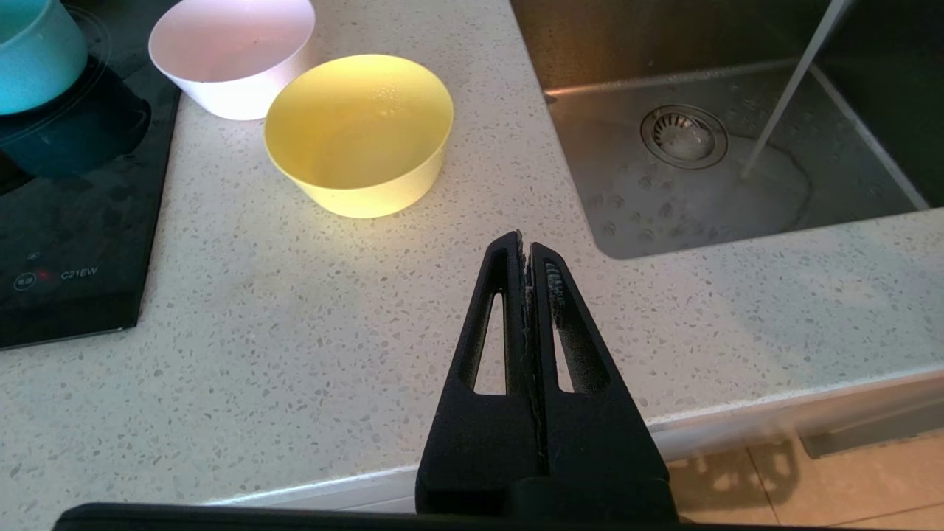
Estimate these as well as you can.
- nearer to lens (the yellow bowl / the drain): the yellow bowl
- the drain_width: 113 mm
